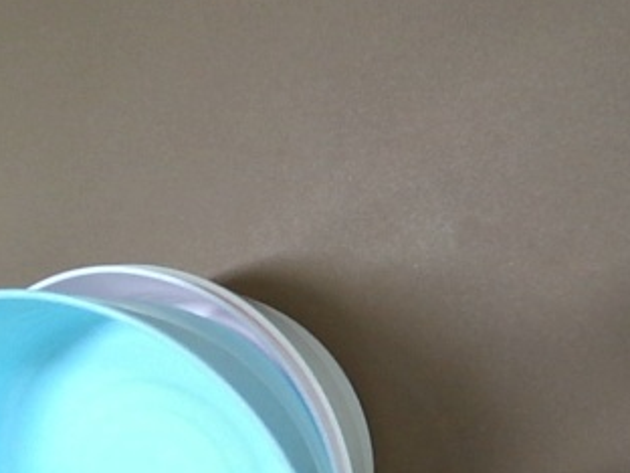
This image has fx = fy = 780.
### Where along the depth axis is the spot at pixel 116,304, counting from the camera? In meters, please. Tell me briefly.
0.156 m.

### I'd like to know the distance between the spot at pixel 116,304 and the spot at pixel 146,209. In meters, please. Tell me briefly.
I get 0.106 m.

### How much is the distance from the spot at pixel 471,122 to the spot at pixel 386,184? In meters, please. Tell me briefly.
It comes to 0.030 m.

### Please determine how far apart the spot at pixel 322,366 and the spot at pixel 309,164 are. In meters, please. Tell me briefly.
About 0.060 m apart.

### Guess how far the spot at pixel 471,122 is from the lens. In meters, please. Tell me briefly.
Somewhere near 0.216 m.

